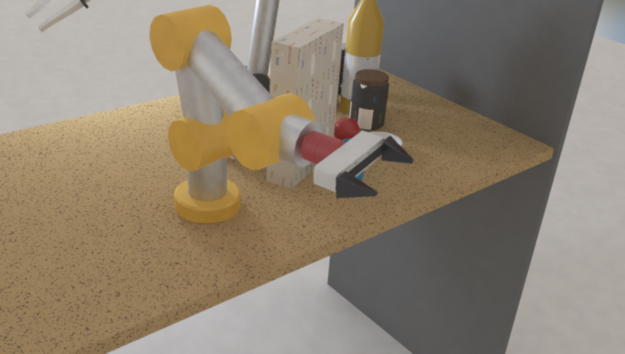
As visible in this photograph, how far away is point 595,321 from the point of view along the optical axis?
8.102ft

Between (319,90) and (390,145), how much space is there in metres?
0.41

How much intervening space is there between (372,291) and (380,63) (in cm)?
80.8

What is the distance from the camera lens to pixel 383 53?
1.99 meters

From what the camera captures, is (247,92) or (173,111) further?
(173,111)

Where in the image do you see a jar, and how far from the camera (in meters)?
(369, 99), 1.597 meters

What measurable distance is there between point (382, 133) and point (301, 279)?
1.12 meters

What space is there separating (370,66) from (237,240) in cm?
64.5

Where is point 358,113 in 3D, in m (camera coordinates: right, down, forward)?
(0.110, -0.153, 1.624)

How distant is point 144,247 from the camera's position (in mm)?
1174

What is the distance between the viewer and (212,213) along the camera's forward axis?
4.056ft

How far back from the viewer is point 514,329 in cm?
240.5

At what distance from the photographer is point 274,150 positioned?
100.0 cm

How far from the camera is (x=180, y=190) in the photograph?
1.28 m

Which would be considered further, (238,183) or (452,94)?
(452,94)

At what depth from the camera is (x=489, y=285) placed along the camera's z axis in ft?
6.28

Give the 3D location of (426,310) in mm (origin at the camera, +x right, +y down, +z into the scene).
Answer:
(362, 425, 2153)

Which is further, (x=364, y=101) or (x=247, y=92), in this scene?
(x=364, y=101)
